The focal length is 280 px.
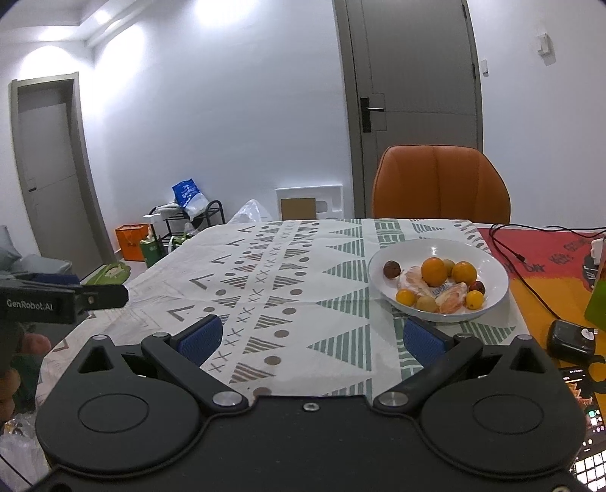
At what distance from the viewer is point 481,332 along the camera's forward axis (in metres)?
0.295

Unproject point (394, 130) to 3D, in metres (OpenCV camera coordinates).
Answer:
(0.528, -0.762, 1.640)

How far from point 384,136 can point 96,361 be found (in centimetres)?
185.7

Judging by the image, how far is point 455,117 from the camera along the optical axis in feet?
4.926

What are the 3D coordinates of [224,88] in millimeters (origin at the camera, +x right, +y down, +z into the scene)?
(-635, -1167, 1736)

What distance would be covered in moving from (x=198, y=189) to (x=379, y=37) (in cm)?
174.6

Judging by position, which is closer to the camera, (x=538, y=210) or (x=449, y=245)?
(x=449, y=245)

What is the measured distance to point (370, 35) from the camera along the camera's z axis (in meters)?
1.395

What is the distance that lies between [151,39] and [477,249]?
2685 millimetres

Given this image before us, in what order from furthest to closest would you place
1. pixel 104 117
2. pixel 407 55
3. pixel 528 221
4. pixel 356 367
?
pixel 104 117
pixel 407 55
pixel 528 221
pixel 356 367

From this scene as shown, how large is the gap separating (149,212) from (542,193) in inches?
105.58

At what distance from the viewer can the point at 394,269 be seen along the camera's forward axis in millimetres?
408

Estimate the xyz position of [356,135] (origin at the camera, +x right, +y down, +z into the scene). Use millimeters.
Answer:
(288, -742, 1708)

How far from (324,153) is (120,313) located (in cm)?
165.2

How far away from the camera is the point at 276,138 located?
1833 mm

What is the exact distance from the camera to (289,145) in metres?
1.836

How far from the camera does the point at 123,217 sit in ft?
7.914

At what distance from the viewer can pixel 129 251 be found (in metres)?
2.382

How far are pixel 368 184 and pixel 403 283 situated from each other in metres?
1.550

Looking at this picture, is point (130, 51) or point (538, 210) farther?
point (130, 51)

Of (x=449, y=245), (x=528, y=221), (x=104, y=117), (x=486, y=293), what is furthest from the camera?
(x=104, y=117)

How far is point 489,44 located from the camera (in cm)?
105.2

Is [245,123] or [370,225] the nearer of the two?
[370,225]
